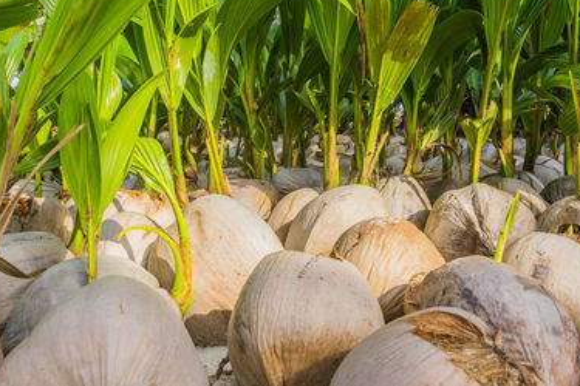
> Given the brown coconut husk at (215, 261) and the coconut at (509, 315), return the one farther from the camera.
the brown coconut husk
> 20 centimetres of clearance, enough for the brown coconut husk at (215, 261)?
yes
